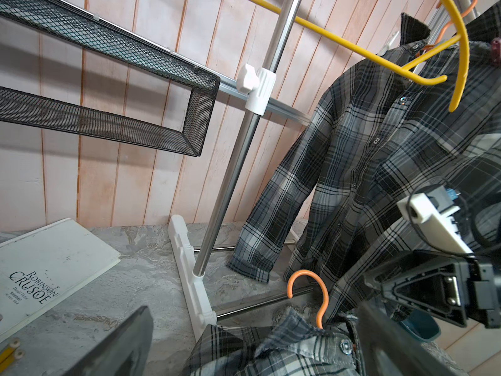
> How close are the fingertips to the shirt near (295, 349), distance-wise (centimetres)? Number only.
18.0
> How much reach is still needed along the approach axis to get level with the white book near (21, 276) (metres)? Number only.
0.179
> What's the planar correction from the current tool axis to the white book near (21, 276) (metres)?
0.371 left, 0.173 down
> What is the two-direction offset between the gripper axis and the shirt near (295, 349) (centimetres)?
4.4 right, 16.0 down
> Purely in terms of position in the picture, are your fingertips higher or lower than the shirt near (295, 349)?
higher
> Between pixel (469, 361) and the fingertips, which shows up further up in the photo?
the fingertips
